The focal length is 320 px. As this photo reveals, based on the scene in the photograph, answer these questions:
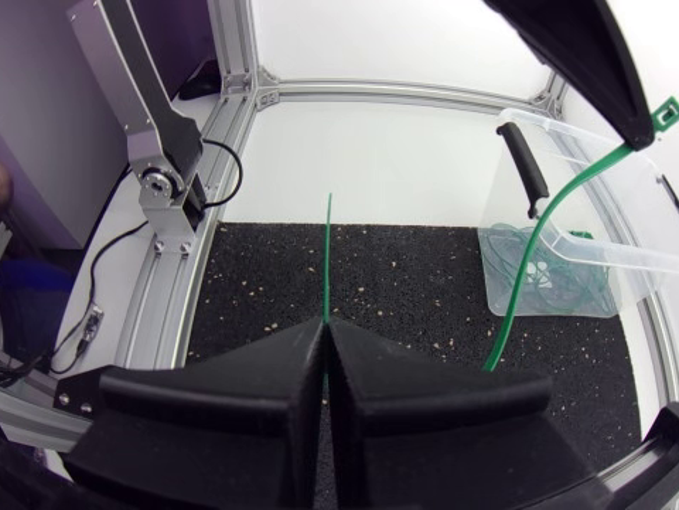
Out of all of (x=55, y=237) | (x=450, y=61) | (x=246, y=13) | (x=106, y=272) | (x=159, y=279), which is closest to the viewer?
(x=159, y=279)

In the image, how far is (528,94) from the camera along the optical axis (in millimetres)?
612

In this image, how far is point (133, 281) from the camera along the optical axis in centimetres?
37.3

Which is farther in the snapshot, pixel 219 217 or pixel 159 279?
pixel 219 217

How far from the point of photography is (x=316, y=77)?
619 millimetres

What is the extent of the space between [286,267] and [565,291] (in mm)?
327

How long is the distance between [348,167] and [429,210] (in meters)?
0.145

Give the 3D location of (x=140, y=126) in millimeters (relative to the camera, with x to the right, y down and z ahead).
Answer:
(-189, -120, 245)

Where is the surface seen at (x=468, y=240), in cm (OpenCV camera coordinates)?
(17.6, -1.9, 41.3)

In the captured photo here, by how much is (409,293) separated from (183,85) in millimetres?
726

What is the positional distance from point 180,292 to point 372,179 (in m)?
0.321

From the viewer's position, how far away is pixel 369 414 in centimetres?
3.8

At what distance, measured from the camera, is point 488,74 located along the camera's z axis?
58.6 cm

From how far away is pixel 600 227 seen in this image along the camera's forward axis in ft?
1.330

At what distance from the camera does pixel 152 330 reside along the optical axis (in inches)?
12.06

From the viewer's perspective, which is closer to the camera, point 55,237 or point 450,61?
point 450,61

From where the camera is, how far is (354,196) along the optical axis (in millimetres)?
463

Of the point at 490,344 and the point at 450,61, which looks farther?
the point at 450,61

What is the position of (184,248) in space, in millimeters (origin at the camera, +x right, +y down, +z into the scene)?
(-189, -6, 362)

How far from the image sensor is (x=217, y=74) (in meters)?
0.667

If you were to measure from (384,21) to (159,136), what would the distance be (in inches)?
19.80

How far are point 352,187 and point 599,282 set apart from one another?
1.193ft

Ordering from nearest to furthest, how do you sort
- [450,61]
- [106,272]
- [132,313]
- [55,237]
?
[132,313], [106,272], [450,61], [55,237]
